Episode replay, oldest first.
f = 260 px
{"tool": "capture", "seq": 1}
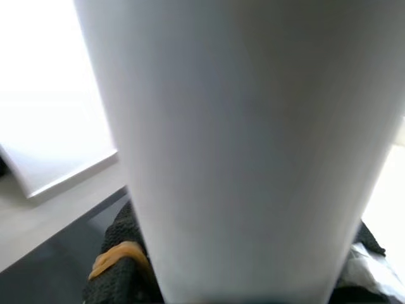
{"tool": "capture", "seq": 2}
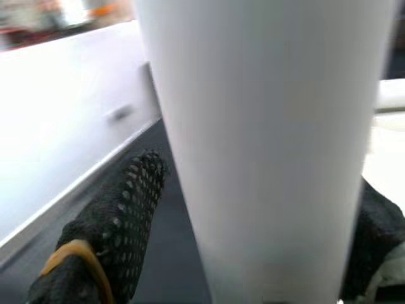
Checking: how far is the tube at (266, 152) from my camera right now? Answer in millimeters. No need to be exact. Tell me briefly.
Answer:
Approximately 43 millimeters.
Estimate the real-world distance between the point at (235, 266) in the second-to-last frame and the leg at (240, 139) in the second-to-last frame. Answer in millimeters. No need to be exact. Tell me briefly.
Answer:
Looks like 34 millimeters.
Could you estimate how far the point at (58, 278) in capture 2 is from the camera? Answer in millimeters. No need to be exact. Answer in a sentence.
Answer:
It's about 53 millimeters away.
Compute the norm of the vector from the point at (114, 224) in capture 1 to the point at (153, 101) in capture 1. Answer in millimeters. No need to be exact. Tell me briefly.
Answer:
Just about 40 millimeters.
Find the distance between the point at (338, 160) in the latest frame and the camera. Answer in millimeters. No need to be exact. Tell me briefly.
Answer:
Roughly 45 millimeters.
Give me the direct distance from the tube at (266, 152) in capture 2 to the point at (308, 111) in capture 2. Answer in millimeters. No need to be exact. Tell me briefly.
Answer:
roughly 10 millimeters
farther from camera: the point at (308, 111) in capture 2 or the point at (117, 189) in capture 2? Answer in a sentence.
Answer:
That would be the point at (117, 189) in capture 2.
